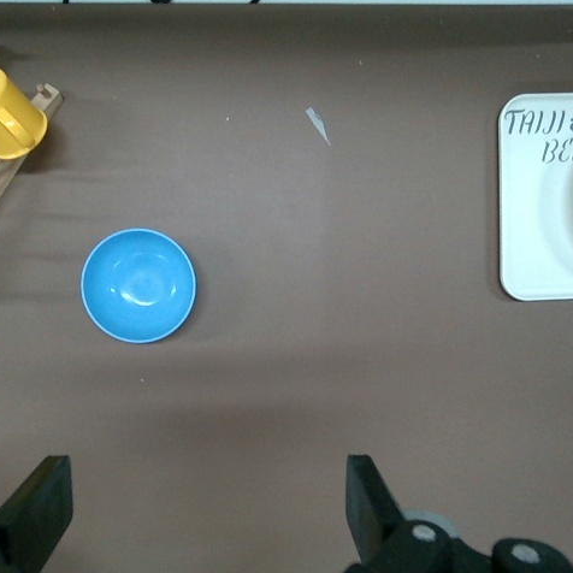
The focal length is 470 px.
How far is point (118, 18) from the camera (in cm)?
58.2
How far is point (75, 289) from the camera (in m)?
0.595
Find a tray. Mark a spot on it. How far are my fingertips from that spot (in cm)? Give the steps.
Where the fingertips would meet: at (210, 465), depth ≈ 16.4 cm
Tray: at (555, 200), depth ≈ 60.5 cm
Ahead = object depth - fingertip depth = 60.5 - 16.4 = 44.1 cm
Right of the fingertips ≈ 42.4 cm
Down from the fingertips ≈ -17.9 cm
Distance = √(ahead² + right² + down²) = √(44.1² + 42.4² + (-17.9)²) = 63.7 cm
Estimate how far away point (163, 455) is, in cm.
60.5
